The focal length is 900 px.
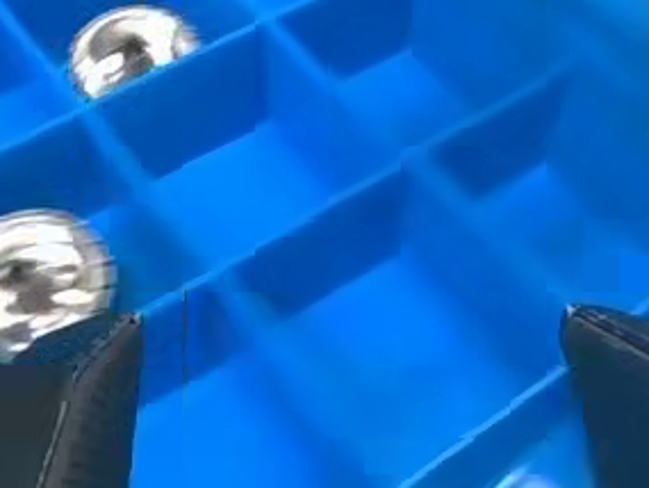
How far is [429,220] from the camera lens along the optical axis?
0.222 metres

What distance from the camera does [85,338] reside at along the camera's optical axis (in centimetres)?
8.8

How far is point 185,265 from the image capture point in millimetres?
207

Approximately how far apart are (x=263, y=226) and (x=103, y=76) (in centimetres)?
6.1

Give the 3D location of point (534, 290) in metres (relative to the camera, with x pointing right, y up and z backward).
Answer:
(0.046, -0.011, -0.202)

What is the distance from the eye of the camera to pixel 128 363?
0.309 ft

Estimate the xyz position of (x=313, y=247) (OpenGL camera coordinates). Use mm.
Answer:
(-3, -1, -212)

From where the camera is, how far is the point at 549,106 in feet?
0.786

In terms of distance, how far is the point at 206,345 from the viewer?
0.207 metres

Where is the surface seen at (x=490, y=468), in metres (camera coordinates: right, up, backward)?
(0.035, -0.047, -0.189)

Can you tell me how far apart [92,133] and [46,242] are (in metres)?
0.032

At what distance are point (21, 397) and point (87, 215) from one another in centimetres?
16.7

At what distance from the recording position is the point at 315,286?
224 millimetres

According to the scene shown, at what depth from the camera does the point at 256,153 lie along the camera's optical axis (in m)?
0.257

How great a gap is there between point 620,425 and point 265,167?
0.576 feet

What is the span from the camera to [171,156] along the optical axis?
24.8 cm

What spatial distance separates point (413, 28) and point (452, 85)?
2.2 centimetres

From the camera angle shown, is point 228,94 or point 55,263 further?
point 228,94

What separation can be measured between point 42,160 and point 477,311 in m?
0.114
